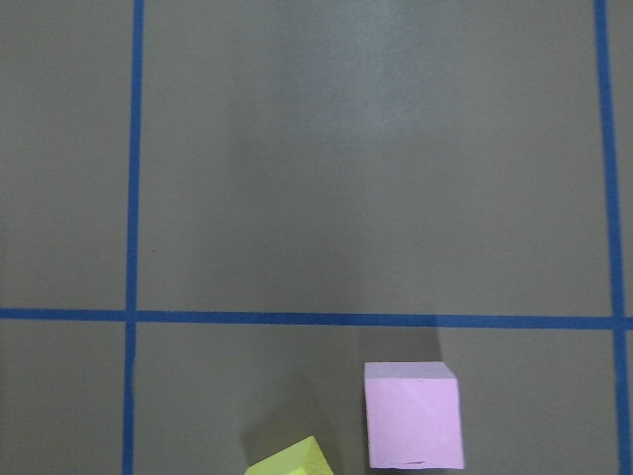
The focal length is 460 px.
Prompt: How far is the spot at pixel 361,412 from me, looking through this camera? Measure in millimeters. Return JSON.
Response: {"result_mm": 375}

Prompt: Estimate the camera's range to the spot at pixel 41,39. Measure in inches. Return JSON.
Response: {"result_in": 16.7}

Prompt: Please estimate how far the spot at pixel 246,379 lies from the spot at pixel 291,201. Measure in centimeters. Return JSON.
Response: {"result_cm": 15.6}

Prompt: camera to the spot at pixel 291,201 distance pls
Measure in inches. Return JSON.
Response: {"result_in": 15.4}

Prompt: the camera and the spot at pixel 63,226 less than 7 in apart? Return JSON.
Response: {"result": false}

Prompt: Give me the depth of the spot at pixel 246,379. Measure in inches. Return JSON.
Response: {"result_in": 15.2}

